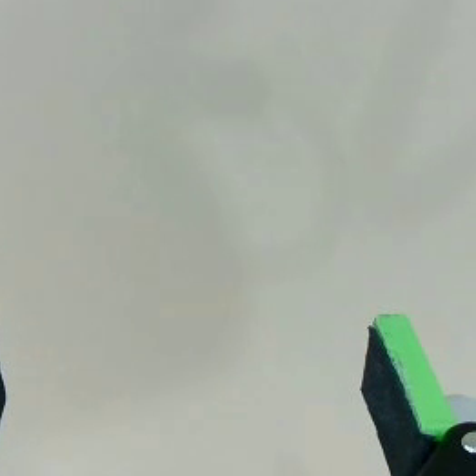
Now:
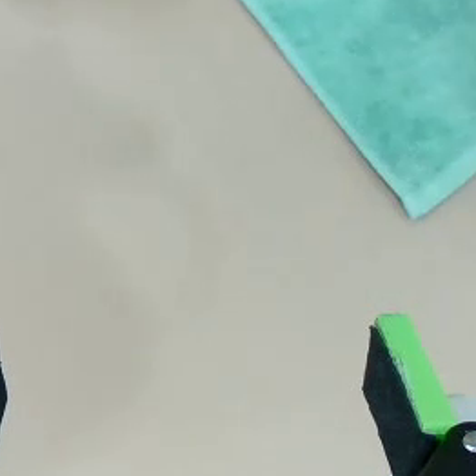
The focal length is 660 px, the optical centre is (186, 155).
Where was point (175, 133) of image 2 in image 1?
[84, 124]
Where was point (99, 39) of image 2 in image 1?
out of view
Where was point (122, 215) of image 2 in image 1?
[16, 233]
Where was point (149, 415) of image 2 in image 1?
[57, 474]
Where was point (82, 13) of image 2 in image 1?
out of view
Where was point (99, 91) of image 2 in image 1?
out of view
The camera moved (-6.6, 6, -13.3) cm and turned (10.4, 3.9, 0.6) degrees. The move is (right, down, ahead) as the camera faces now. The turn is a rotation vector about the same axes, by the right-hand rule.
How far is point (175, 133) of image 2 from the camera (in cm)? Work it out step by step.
Same point in image 1: (84, 124)
Lens distortion: small
With the camera's turn undone = (84, 124) rotated by (-10.4, -3.9, -0.6) degrees = (37, 246)
Shift in x = 37 - 175 = -138 px
Pixels from centre = 37 - 186 = -149 px
Depth = (focal length * move right - pixels from centre * move ahead) / shift = (660 * (-6.6) - (-149) * (-13.3)) / (-138) = (-4356 - 1981.7) / (-138) = -6337.7 / (-138) = 45.9 cm
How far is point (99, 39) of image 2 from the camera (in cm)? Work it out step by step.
Same point in image 1: out of view, so can't triangulate
Estimated depth ~ 46.6 cm
